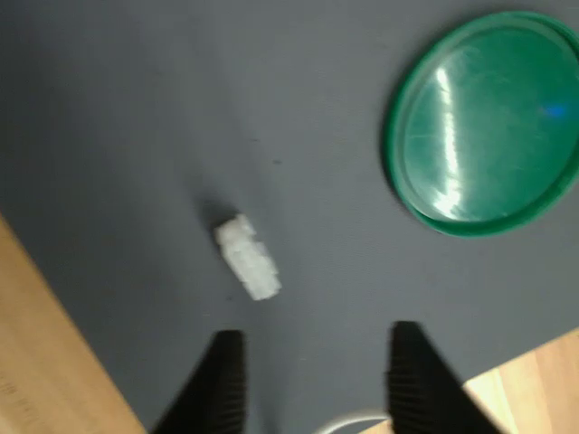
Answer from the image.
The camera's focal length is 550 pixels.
Of the lid at (485, 122) and the surface at (29, 131), the one with the larger depth is the lid at (485, 122).
Along the camera's viewing axis, the terminal at (247, 257) is 197 mm out.
Checking the surface at (115, 99) against the surface at (265, 306), the one with less depth is the surface at (115, 99).
